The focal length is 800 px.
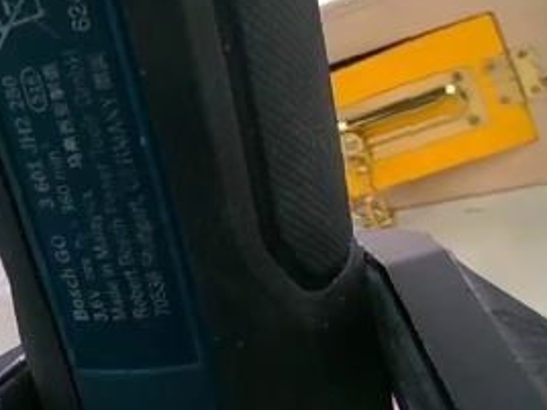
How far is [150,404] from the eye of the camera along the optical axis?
6.9cm

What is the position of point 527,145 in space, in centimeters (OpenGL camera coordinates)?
(11.9, 2.7, -40.8)

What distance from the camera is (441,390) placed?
6.3 centimetres

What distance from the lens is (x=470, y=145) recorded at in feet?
1.351

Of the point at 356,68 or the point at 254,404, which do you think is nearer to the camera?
the point at 254,404

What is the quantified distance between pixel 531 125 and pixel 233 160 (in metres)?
0.360

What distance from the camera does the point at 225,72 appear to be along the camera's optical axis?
64 mm

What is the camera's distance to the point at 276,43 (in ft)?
0.219

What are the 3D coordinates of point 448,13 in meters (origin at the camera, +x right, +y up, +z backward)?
(0.079, 0.088, -0.395)

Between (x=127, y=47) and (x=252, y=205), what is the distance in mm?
16

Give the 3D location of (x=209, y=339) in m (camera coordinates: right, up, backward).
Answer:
(-0.006, -0.011, -0.067)

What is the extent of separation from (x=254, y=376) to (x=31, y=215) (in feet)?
0.078

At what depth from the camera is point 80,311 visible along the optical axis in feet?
0.220

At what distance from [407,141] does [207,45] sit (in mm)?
366

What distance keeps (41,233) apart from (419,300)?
0.110 feet

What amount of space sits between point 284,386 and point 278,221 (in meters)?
0.015

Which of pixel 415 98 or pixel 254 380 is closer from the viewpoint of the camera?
pixel 254 380

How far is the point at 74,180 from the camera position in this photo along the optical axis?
0.207 feet

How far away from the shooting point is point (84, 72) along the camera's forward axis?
61 mm

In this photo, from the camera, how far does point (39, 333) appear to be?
70 millimetres
